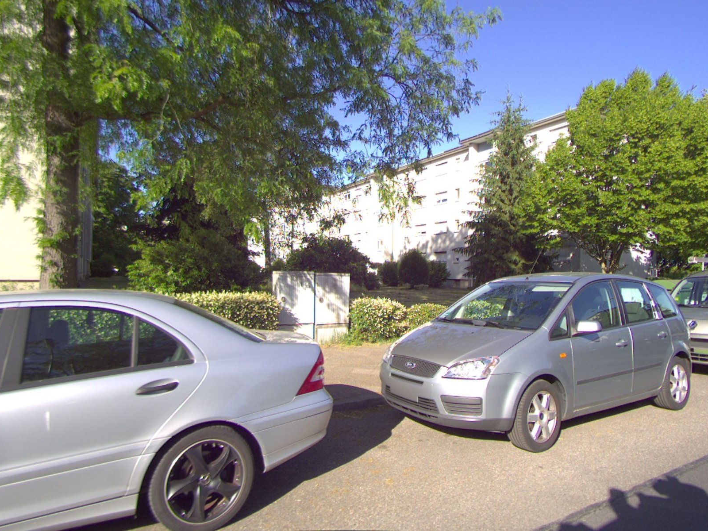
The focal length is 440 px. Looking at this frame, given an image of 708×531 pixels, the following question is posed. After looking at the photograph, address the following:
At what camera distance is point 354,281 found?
2981 cm

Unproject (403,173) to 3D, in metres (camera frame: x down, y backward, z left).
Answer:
(-2.28, -11.23, -1.26)

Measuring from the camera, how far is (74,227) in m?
9.90

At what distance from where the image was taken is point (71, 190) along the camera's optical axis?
9.75m

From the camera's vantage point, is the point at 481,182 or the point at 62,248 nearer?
the point at 62,248

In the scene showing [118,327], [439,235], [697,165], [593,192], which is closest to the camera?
[118,327]

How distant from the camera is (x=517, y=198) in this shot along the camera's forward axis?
26302 mm

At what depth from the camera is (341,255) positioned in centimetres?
2990

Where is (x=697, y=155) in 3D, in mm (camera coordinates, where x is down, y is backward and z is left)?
(-4072, -17026, -13241)

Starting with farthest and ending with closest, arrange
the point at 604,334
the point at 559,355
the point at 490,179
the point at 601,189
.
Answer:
the point at 490,179 > the point at 601,189 > the point at 604,334 > the point at 559,355

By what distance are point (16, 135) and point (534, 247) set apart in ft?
89.6

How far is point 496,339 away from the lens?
13.4ft

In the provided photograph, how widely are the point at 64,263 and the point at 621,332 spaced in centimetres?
1055

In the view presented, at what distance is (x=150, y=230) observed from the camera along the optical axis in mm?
40002

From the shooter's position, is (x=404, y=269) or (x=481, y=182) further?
(x=404, y=269)

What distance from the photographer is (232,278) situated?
59.0 ft

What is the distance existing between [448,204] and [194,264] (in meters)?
28.4

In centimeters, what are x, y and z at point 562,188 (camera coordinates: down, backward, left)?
(-331, -1972, -937)

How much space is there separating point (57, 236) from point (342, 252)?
21.0m

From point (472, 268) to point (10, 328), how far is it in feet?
94.0

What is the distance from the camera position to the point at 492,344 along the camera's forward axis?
4007 mm

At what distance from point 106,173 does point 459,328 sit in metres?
15.9

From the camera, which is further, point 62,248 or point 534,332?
point 62,248
